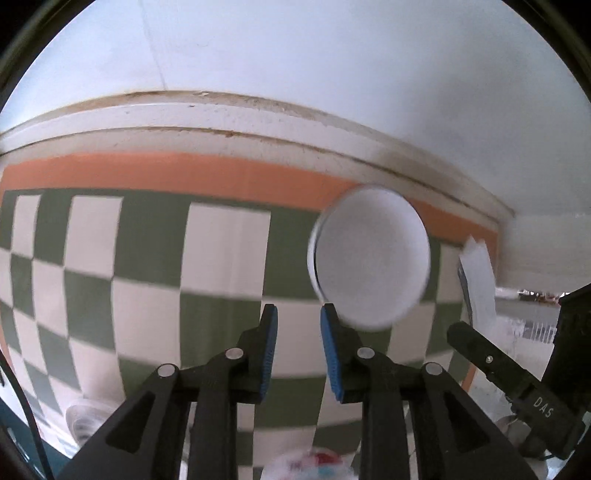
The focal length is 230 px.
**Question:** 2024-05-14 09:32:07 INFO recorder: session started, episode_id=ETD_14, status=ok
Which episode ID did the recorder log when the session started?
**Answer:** ETD_14

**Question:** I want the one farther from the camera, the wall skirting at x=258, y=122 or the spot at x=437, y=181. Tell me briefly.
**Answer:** The spot at x=437, y=181 is the more distant one.

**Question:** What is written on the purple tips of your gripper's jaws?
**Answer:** The tips are blue, with no visible writing.

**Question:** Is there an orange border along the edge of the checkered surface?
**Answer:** Yes, an orange band runs along its edge.

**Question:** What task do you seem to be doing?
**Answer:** I seem to be reaching toward a round white object on the checkered surface, perhaps to pick it up.

